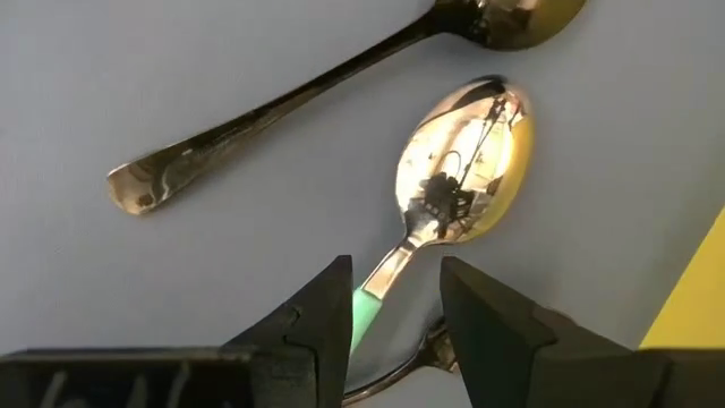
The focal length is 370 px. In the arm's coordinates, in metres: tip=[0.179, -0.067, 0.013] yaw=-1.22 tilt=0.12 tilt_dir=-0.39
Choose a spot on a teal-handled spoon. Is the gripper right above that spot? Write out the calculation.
Teal-handled spoon: at (454, 194)
Where the gripper would land: (388, 243)
Error right in the picture ≈ 0.020 m
Error up in the picture ≈ 0.020 m
Picture right, in the arm's axes = (cos(yaw), sin(yaw)) = (cos(-1.22), sin(-1.22)) = (0.344, -0.939)
Picture up, in the arm's axes = (-sin(yaw), cos(yaw)) = (0.939, 0.344)
Move = error right * picture right + error up * picture up = 0.020 * (0.344, -0.939) + 0.020 * (0.939, 0.344) = (0.026, -0.012) m
Target = tip + move = (0.179, -0.067) + (0.026, -0.012) = (0.205, -0.079) m
Distance to move = sqrt(0.026^2 + (-0.012)^2) = 0.029 m
Lined up (within 0.02 m)? 0.029 >= 0.02, so no
